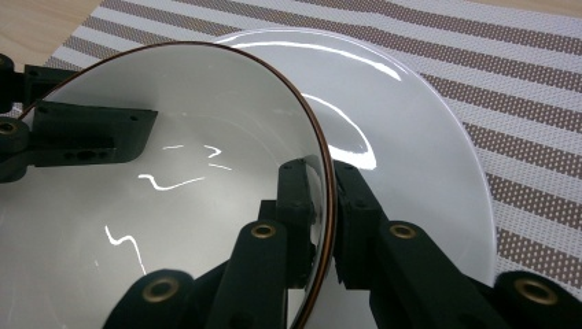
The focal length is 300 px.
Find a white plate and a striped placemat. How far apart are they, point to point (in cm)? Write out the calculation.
White plate: pixel (394, 133), depth: about 13.8 cm
Striped placemat: pixel (496, 56), depth: about 15.8 cm
Difference in the image plane: about 7.5 cm
Depth difference = 15.8 - 13.8 = 2.0 cm
Total distance = sqrt(difference in the image plane^2 + depth difference^2) = sqrt(7.5^2 + 2.0^2) = 7.8 cm
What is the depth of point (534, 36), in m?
0.16
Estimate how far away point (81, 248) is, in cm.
11.5
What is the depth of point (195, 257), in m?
0.13
